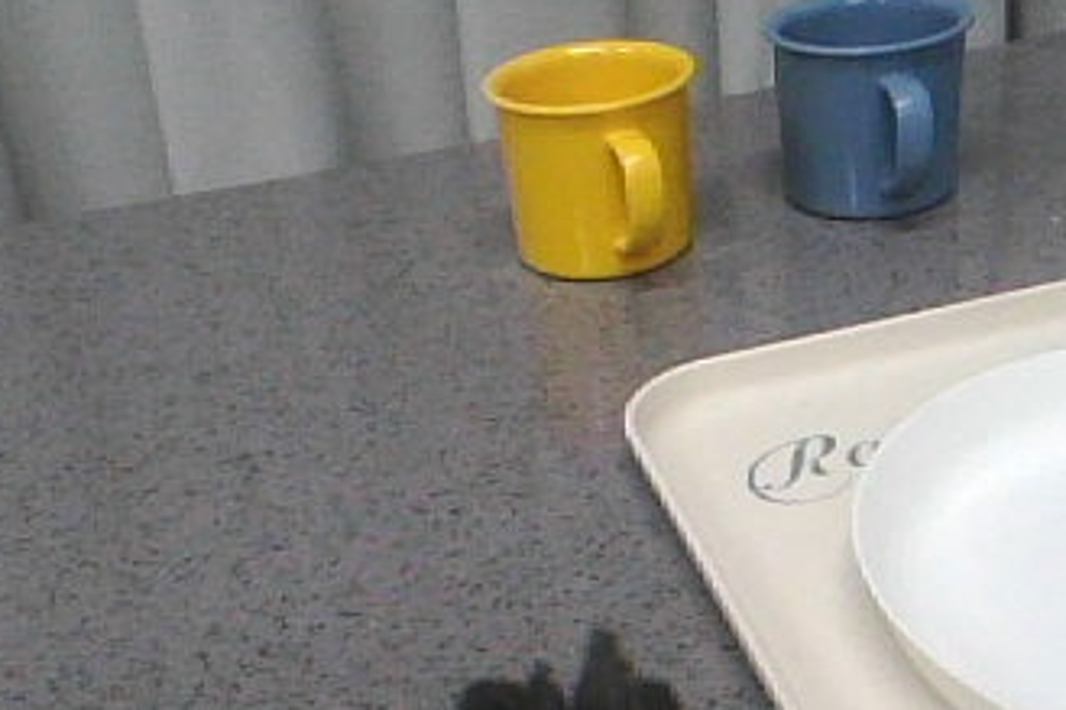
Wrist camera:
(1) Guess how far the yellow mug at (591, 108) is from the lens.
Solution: Approx. 552 mm
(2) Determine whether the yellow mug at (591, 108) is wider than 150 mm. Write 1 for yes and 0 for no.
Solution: 0
